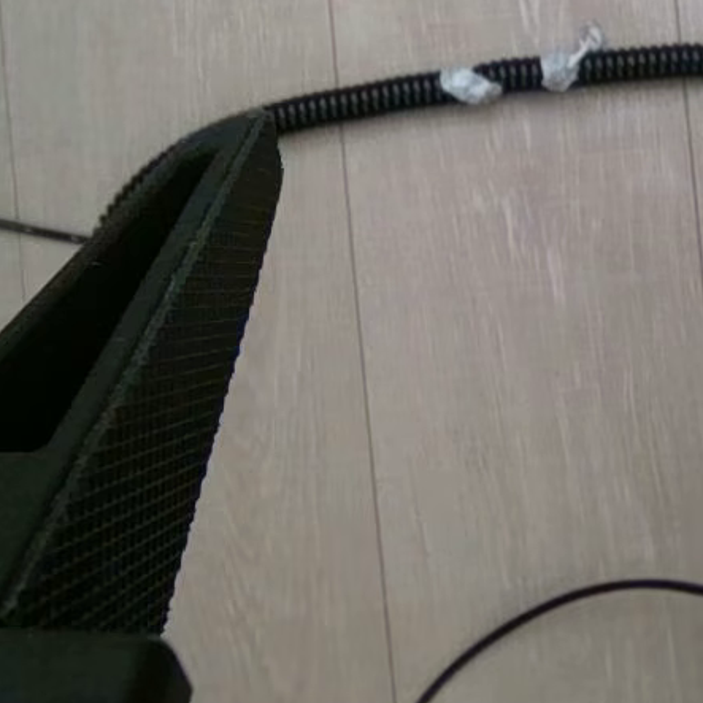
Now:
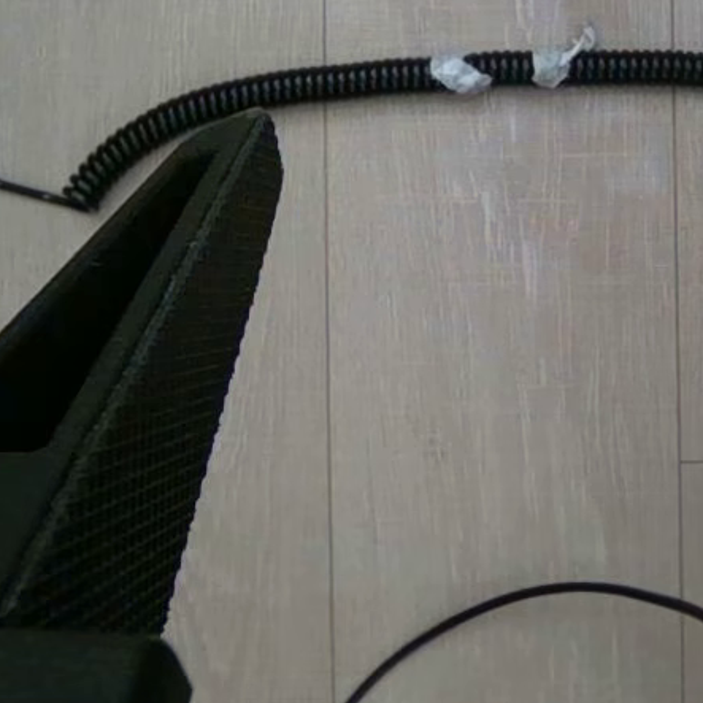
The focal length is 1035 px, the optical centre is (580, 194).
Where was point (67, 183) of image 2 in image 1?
[97, 224]
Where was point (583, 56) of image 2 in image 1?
[590, 56]
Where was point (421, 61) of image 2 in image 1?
[431, 75]
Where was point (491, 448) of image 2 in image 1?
[531, 453]
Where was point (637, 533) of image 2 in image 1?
[683, 527]
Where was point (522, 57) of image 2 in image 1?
[531, 63]
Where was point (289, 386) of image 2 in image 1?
[328, 406]
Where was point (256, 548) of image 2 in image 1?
[309, 568]
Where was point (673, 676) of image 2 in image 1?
out of view
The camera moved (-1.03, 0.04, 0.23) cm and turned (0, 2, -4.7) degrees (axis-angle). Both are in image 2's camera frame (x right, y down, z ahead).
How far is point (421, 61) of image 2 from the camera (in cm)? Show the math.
Same point in image 1: (431, 75)
Lens distortion: small
Corrected for the turn = (431, 75) rotated by (0, -2, 4.7) degrees = (404, 61)
Shift in x = 404 - 421 = -17 px
Pixels from centre = 404 - 580 = -176 px
Depth = (focal length · move right - pixels from centre · move ahead) / shift = (1035 · (-1.03) - (-176) · 0.23) / (-17) = (-1066.05 - (-40.48)) / (-17) = -1025.57 / (-17) = 60.3 cm
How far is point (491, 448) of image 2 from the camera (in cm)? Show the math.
Same point in image 1: (531, 453)
Lens distortion: small
Corrected for the turn = (531, 453) rotated by (0, -2, 4.7) degrees = (474, 447)
Shift in x = 474 - 491 = -17 px
Pixels from centre = 474 - 580 = -106 px
Depth = (focal length · move right - pixels from centre · move ahead) / shift = (1035 · (-1.03) - (-106) · 0.23) / (-17) = (-1066.05 - (-24.38)) / (-17) = -1041.67 / (-17) = 61.3 cm
